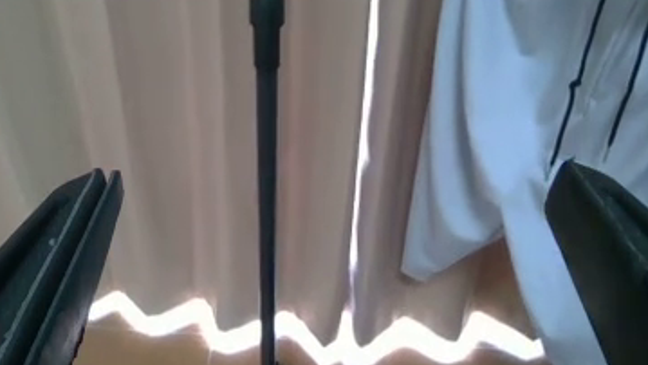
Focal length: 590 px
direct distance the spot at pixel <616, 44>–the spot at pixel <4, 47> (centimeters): 64.3
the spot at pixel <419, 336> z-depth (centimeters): 93.1
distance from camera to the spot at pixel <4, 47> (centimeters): 67.5
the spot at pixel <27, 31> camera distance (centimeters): 66.5
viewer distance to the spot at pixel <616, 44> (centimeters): 45.8
